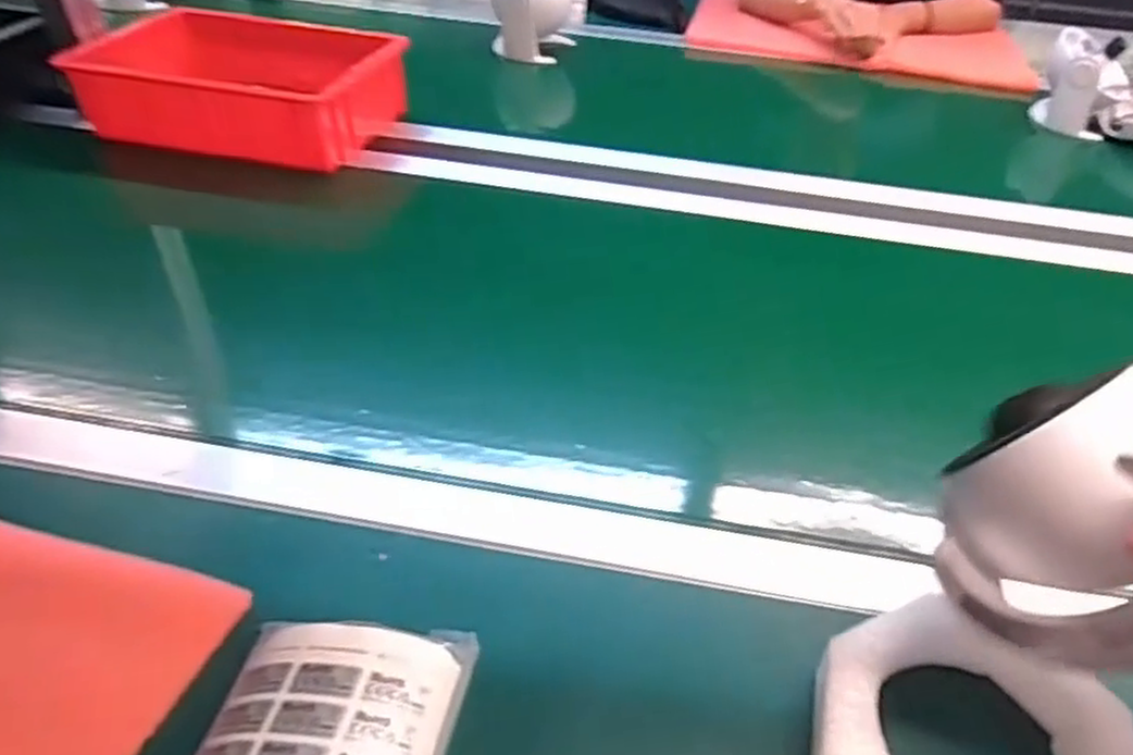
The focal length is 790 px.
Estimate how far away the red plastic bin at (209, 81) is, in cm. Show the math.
Edge pixels: (51, 64), (406, 109)
Actual span ≈ 39.5 cm
Span in the image = √((406 - 51)² + (109 - 64)²) = 358 px
Depth = focal length · actual span / span in the image = 790 · 39.5 / 358 = 87.2 cm
